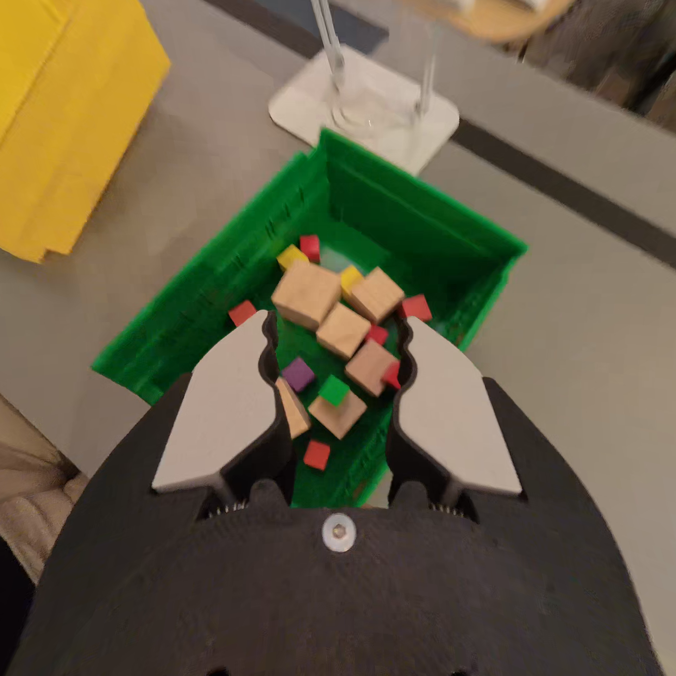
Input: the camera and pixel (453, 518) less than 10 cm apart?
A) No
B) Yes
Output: B
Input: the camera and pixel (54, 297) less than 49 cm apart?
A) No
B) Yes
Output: B
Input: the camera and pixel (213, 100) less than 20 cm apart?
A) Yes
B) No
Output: B
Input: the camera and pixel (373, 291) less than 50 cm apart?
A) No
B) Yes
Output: B
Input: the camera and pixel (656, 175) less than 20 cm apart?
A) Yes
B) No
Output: B
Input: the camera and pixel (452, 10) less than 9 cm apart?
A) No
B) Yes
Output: A
